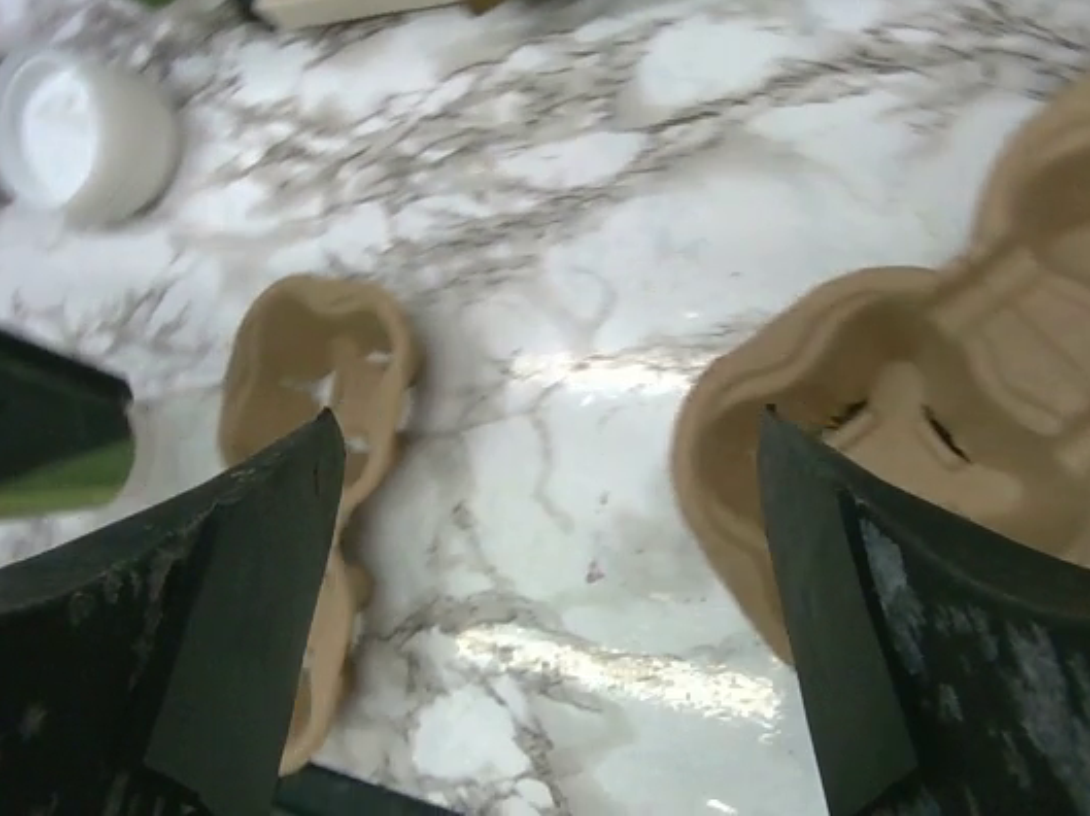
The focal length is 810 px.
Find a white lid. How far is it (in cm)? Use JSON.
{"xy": [83, 145], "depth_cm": 46.4}
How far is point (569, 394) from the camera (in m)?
0.36
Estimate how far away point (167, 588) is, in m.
0.09
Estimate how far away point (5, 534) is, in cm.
50.5
